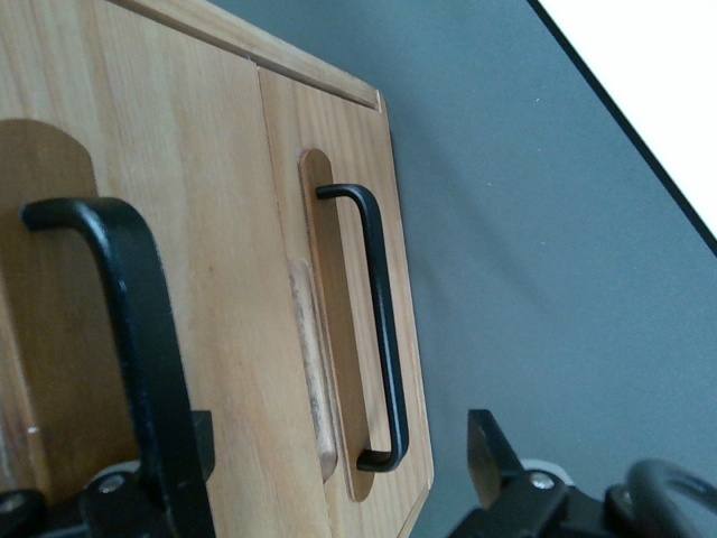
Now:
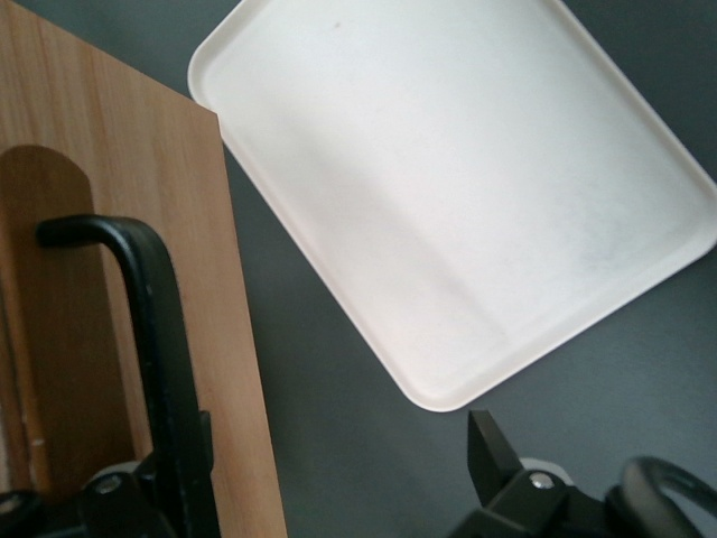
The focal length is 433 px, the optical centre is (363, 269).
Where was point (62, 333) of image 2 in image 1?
moved
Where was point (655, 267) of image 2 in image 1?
out of view
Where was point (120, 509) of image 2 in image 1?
on the gripper
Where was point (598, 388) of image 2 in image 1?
out of view
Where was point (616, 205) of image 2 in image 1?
out of view
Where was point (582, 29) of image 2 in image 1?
out of view
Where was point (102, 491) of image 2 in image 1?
on the gripper
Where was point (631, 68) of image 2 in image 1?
out of view
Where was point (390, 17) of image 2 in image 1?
out of view
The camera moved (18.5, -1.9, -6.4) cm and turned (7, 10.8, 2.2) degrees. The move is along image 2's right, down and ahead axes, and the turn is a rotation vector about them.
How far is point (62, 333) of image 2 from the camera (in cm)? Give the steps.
Match in image 1: it moved, so can't triangulate
Depth by eye ≈ 12.1 cm
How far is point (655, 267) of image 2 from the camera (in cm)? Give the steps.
Match in image 1: out of view, so can't triangulate
Depth by eye ≈ 31.2 cm
